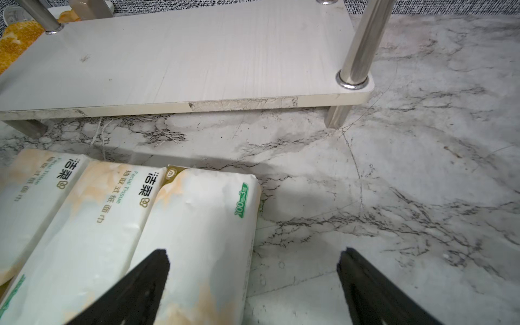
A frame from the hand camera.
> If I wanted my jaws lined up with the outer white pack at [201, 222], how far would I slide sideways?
Estimate: 0.042 m left.
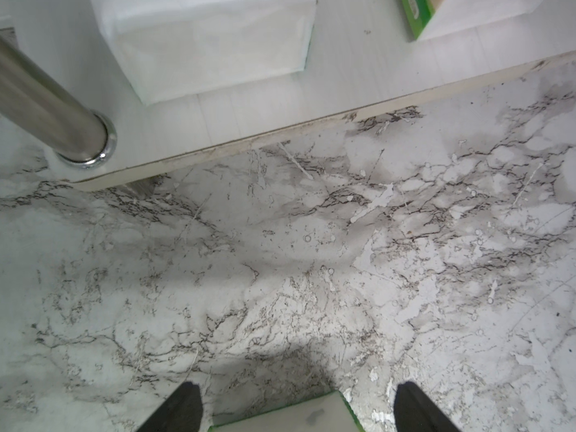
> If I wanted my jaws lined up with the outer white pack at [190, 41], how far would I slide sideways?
Estimate: 0.042 m left.
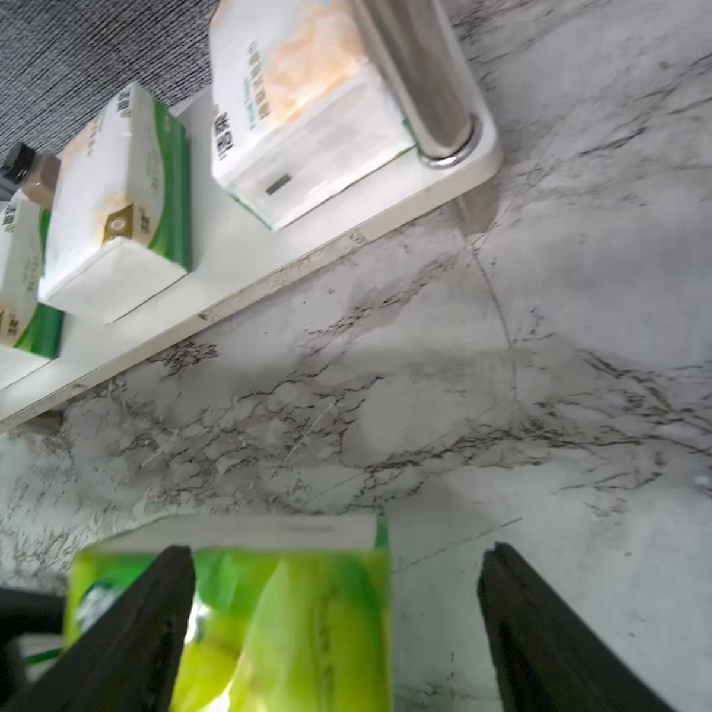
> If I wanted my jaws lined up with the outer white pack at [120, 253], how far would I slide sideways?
Estimate: 0.132 m left.
